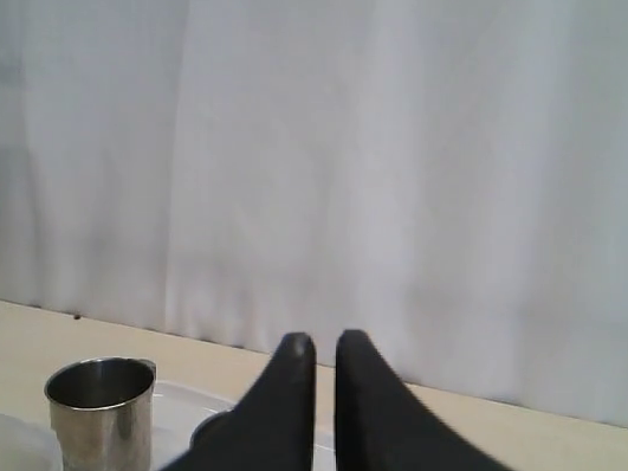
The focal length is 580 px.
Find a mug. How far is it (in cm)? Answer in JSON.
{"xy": [101, 397], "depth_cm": 51.0}
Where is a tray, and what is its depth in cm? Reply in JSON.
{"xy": [180, 406], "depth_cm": 60.6}
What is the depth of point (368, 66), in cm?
61.3
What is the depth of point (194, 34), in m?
0.66
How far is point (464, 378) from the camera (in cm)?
67.9
